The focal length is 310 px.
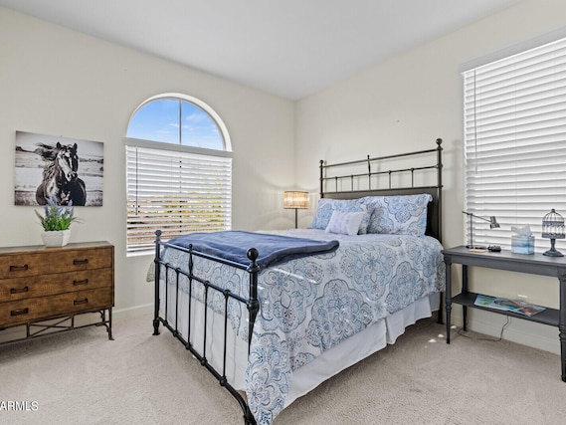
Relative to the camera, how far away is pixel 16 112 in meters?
2.69

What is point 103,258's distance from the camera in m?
2.68

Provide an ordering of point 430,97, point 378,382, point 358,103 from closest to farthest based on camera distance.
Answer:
point 378,382 → point 430,97 → point 358,103

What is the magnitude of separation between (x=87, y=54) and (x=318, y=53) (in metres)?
2.33

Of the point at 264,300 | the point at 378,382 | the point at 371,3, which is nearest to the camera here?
the point at 264,300

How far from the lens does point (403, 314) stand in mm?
2463

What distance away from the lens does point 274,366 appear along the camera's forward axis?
1.42 metres

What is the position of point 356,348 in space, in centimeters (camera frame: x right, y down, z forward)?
(48, 89, 201)

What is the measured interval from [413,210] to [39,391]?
3.18 meters

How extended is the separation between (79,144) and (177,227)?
1287mm

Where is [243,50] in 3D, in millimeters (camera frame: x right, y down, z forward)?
(-421, -1733, 3309)

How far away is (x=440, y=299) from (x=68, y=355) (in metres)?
3.25

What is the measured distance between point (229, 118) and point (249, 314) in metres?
3.15

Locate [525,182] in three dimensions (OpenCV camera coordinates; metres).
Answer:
(2.04, -0.25, 2.58)

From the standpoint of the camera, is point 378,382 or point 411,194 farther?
point 411,194

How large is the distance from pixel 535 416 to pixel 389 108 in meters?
2.98

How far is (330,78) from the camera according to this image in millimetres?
4015

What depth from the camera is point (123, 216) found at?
129 inches

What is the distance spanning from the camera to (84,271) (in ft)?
8.48

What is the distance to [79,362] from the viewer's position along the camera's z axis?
2.29m

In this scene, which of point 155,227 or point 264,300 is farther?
point 155,227

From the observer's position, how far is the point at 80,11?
2679 mm

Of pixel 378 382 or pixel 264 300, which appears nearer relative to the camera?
pixel 264 300
